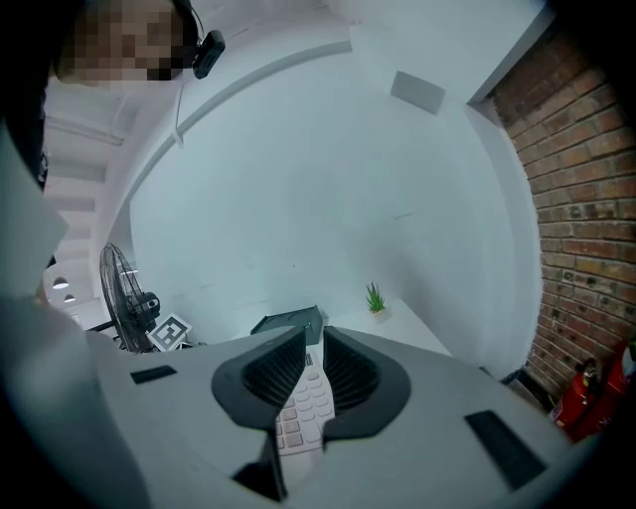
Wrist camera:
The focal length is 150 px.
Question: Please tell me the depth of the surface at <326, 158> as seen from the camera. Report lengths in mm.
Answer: About 567 millimetres

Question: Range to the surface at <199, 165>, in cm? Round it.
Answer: About 69 centimetres

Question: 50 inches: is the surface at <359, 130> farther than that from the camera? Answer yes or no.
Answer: No

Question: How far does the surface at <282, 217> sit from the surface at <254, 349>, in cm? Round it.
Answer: About 60 centimetres

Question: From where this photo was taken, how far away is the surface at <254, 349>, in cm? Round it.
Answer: About 7 centimetres

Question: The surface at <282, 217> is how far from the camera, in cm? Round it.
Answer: About 62 centimetres

